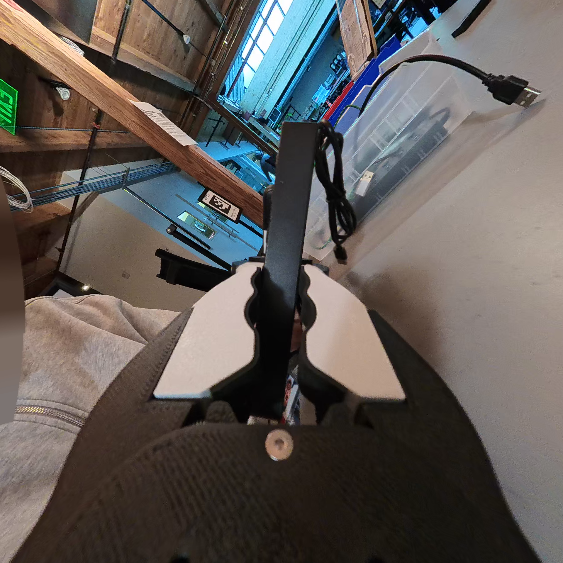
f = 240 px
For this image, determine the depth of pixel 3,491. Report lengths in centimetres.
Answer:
Pixel 3,491 sits about 19.4 centimetres away.
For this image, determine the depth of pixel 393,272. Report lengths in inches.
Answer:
Approximately 9.3 inches.
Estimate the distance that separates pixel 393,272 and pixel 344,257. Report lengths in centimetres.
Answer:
My estimate is 7.6 centimetres.
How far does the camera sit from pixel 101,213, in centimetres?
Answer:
392.8 centimetres or so.
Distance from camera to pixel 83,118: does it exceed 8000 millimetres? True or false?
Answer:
False
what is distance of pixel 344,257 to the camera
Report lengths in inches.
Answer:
Its depth is about 11.9 inches.
